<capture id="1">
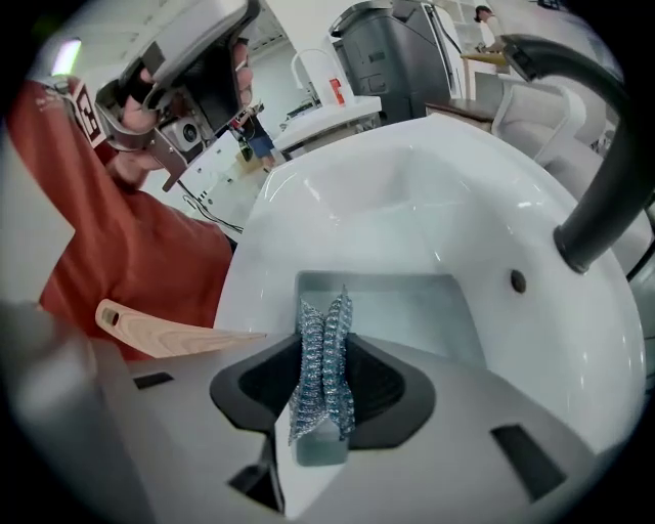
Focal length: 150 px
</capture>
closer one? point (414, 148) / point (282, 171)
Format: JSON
{"result": "point (414, 148)"}
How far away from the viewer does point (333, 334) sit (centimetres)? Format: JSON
{"result_cm": 8.9}
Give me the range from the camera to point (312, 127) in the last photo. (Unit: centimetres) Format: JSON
{"result_cm": 50.8}
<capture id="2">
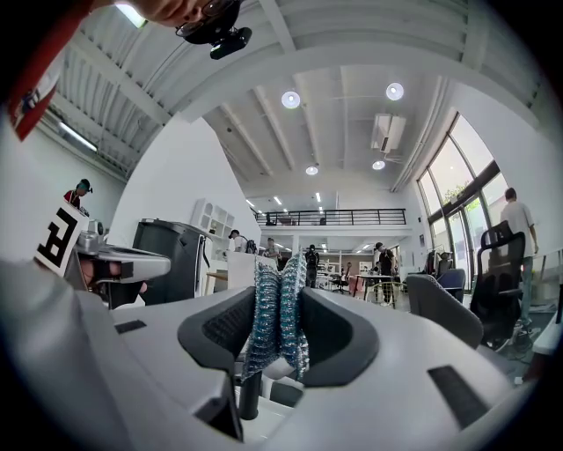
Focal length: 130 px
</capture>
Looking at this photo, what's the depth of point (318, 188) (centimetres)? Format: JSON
{"result_cm": 646.3}
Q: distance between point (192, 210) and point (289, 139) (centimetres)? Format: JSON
{"result_cm": 523.9}
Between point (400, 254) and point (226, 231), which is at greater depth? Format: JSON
{"result": "point (400, 254)"}
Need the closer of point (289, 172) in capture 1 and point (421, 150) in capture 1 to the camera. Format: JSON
{"result": "point (421, 150) in capture 1"}
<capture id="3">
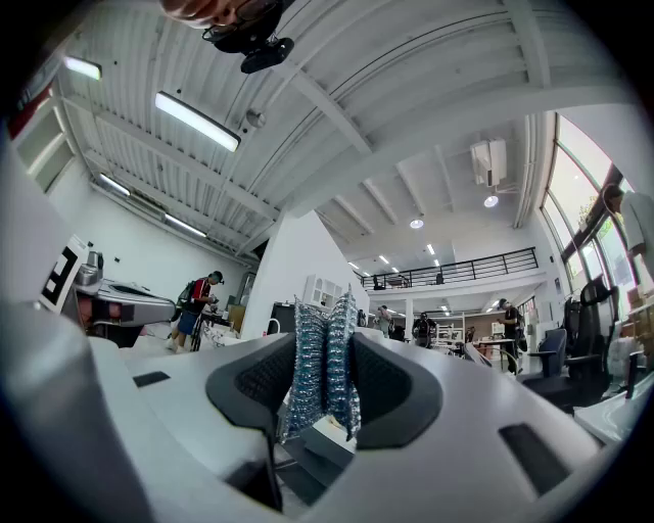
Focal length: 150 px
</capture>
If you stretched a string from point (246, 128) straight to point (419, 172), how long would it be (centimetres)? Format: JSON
{"result_cm": 550.2}
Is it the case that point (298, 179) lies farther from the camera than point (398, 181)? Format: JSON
{"result": false}
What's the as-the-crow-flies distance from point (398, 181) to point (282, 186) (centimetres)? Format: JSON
{"result_cm": 501.5}
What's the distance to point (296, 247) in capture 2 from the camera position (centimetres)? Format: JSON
{"result_cm": 587.7}
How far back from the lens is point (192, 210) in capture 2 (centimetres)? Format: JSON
{"result_cm": 228.6}
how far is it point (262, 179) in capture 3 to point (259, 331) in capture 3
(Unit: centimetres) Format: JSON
{"result_cm": 209.5}
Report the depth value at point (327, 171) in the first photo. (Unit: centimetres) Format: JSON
{"result_cm": 25.3}
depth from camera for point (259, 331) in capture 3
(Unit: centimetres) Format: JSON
{"result_cm": 169.8}
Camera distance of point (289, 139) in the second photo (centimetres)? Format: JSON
{"result_cm": 547.2}
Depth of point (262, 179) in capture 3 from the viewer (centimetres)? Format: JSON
{"result_cm": 204.0}
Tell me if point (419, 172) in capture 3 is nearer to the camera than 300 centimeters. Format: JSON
{"result": false}
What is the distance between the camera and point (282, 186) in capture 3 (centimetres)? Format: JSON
{"result_cm": 213.0}
